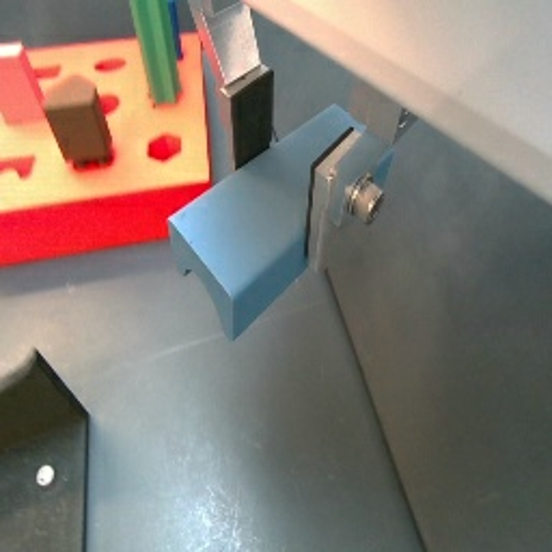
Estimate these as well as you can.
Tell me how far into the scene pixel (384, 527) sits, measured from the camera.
About 21.7 cm
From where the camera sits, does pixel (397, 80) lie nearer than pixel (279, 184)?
Yes
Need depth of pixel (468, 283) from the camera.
About 21.6 cm
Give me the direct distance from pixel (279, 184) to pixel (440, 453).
About 16.4 cm
